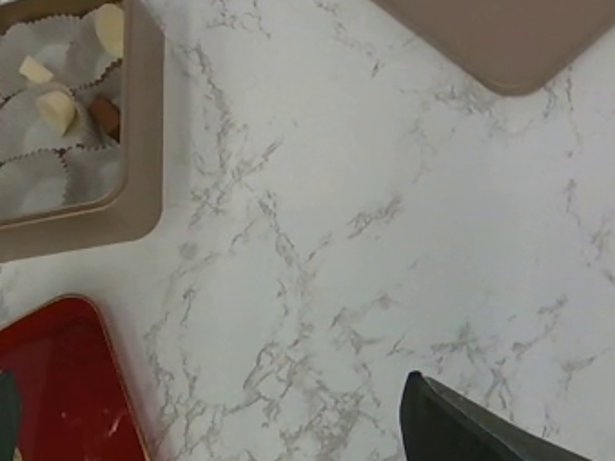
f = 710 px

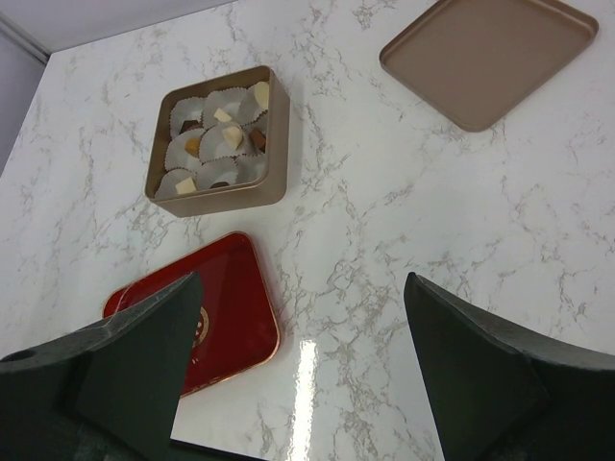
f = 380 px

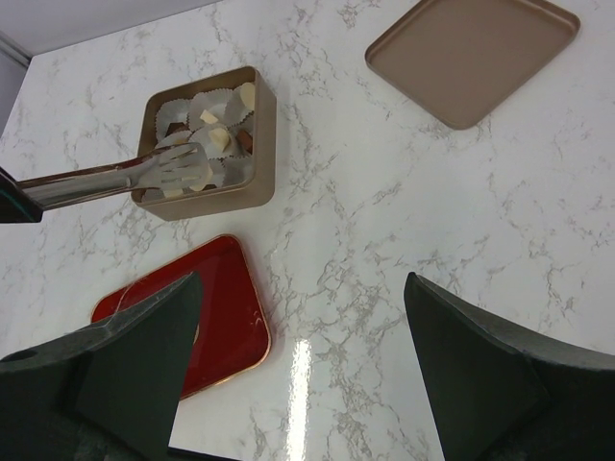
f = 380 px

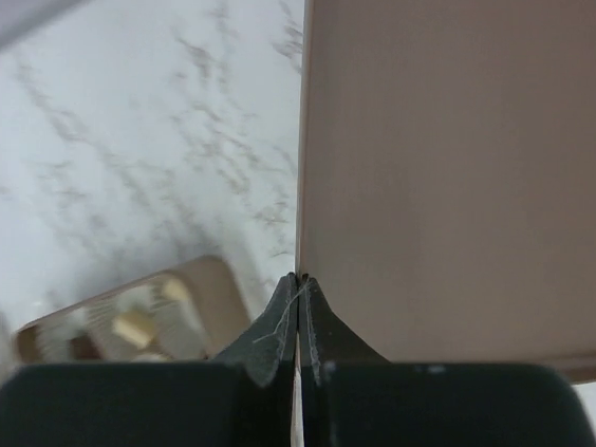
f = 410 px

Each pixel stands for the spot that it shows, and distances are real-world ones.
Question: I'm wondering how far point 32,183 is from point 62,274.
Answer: Straight line: 95mm.

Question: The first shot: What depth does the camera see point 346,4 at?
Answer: It's roughly 517mm from the lens.

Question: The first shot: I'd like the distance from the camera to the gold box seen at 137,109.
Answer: About 471mm from the camera.

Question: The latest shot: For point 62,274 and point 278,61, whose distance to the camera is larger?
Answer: Point 62,274 is deeper.

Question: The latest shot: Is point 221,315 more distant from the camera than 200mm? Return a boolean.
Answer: true

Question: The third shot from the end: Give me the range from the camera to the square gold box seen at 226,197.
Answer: That's 476mm.

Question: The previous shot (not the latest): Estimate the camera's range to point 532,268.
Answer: 359mm from the camera.

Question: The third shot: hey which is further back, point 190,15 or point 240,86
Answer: Point 190,15 is farther.

